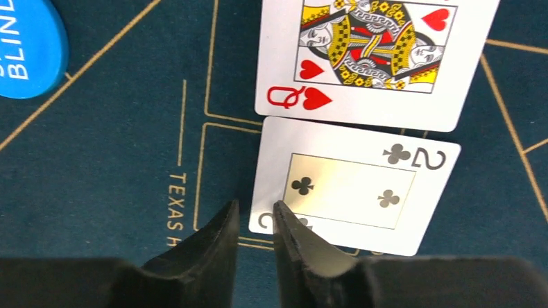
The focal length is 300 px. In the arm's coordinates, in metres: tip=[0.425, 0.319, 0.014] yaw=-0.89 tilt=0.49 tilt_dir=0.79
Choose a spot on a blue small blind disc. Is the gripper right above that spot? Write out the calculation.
Blue small blind disc: at (8, 41)
Going straight down, the gripper lands at: (255, 205)
Error right in the image ≈ -0.100 m
Error up in the image ≈ 0.077 m
Image right, in the arm's axes = (cos(yaw), sin(yaw)) = (cos(-0.89), sin(-0.89)) = (0.629, -0.777)
Image up, in the arm's axes = (-sin(yaw), cos(yaw)) = (0.777, 0.629)
Move = error right × image right + error up × image up = -0.100 × (0.629, -0.777) + 0.077 × (0.777, 0.629) = (-0.003, 0.126) m
Goal = tip + move = (0.425, 0.319) + (-0.003, 0.126) = (0.422, 0.445) m
Length of the move = √((-0.003)² + 0.126²) = 0.126 m
Lined up (within 0.02 m)? 0.126 ≥ 0.02, so no
